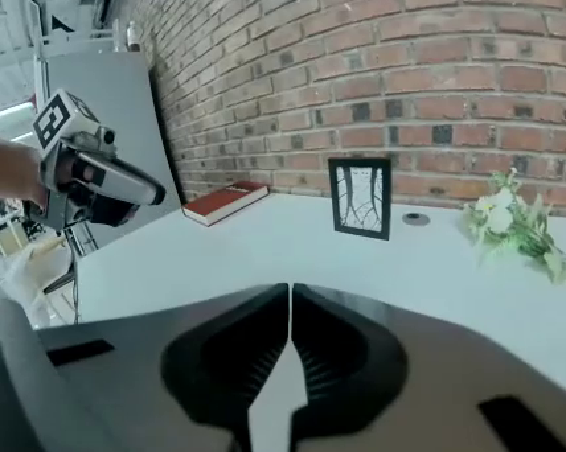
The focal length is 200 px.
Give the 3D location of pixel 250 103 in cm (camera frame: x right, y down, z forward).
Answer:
(-10.9, -38.6, 56.0)

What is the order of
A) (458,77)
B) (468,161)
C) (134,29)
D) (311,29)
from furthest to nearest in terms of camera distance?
(134,29), (311,29), (468,161), (458,77)

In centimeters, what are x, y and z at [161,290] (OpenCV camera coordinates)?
(-22.1, 12.4, 34.3)

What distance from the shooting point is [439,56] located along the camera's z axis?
0.234 meters

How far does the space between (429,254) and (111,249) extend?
782 millimetres

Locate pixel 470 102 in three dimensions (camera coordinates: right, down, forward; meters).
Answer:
(0.366, -0.225, 0.248)

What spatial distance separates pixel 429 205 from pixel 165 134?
127.6 cm

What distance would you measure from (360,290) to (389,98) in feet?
1.273

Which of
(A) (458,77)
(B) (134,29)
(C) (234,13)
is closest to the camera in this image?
(A) (458,77)

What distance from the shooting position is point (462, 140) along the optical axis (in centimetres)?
29.5

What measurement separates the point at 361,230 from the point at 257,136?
0.453 meters

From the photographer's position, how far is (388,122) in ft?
1.212

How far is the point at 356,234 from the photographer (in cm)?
38.2

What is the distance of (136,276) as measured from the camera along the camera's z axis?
0.385m

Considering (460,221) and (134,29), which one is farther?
(134,29)

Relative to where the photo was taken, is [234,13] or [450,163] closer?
[450,163]

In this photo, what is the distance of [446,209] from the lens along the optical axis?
0.374m

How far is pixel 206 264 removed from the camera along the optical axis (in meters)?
0.392

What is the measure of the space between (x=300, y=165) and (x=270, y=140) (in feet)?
0.429

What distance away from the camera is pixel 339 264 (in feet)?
1.061

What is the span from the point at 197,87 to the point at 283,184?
552 millimetres

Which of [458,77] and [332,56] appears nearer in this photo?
[458,77]

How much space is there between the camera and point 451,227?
1.050ft
